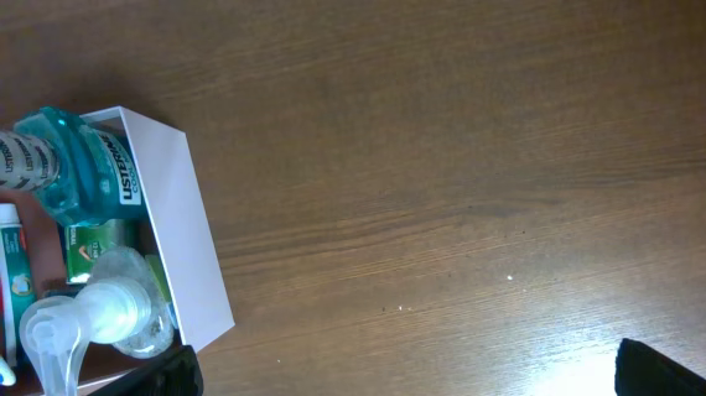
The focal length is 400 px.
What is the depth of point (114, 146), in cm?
28.7
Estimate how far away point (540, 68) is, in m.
0.38
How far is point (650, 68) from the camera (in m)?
0.39
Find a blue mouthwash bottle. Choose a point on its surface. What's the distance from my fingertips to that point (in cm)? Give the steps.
Where the fingertips would meet: at (391, 369), depth ≈ 9.5 cm
Blue mouthwash bottle: at (67, 161), depth ≈ 24.5 cm
Ahead = object depth - fingertip depth = 24.5 - 9.5 = 15.0 cm
Right of the fingertips ≈ -20.0 cm
Down from the fingertips ≈ -7.2 cm
Straight-line distance = √(ahead² + right² + down²) = √(15.0² + (-20.0)² + (-7.2)²) = 26.0 cm
